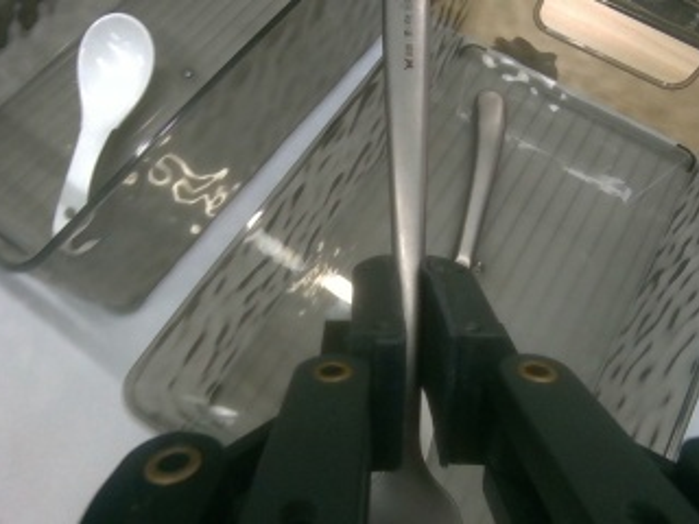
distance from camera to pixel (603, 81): 256 mm
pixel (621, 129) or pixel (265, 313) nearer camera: pixel (265, 313)
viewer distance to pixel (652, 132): 261 mm
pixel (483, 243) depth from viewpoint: 245 mm
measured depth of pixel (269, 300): 221 mm
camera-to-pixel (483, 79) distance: 279 mm
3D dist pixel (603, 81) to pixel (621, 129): 29 mm
